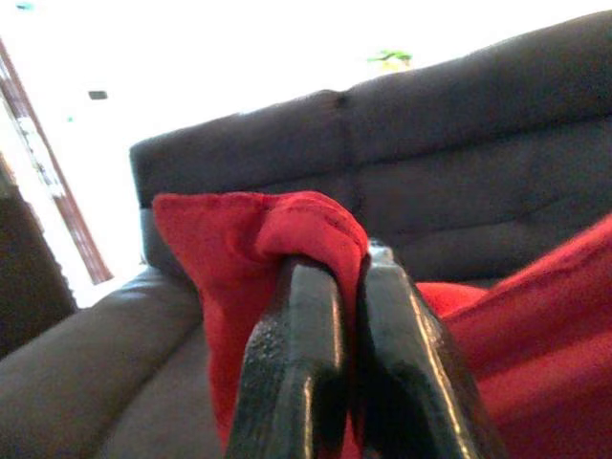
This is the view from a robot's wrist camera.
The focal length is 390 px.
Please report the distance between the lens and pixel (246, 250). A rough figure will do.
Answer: 10cm
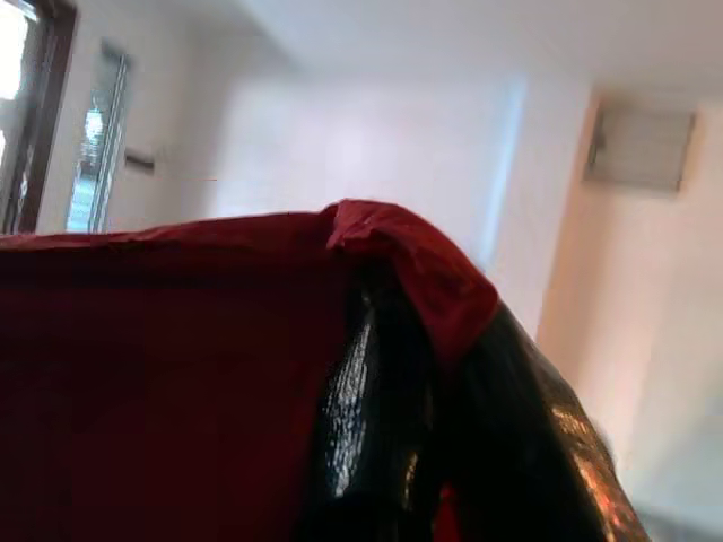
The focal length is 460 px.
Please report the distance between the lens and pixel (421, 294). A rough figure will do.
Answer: 7cm
